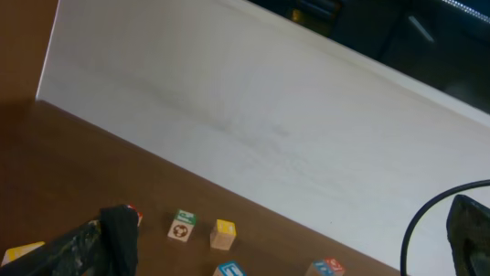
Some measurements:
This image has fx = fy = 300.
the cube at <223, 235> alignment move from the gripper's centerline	left 0.09 m; down 0.30 m
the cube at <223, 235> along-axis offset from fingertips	0.26 m
